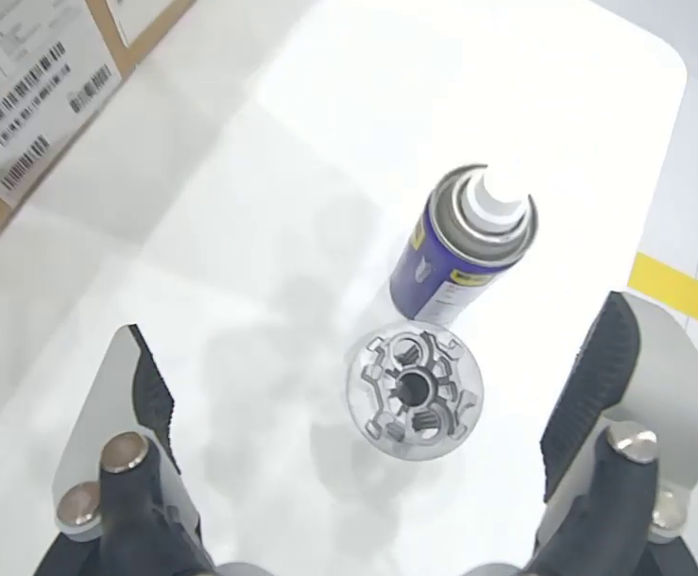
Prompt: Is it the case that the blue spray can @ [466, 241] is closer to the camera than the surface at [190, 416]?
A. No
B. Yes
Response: B

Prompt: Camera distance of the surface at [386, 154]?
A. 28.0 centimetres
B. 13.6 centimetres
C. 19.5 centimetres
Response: A

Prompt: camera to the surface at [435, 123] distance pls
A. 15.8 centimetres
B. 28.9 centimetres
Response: B

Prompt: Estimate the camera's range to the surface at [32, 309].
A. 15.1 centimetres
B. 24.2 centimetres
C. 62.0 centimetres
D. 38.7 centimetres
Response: B

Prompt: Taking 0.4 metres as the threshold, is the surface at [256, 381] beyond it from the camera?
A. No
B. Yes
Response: A

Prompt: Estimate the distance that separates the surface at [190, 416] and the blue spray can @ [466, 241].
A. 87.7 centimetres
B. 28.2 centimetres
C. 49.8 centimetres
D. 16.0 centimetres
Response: D

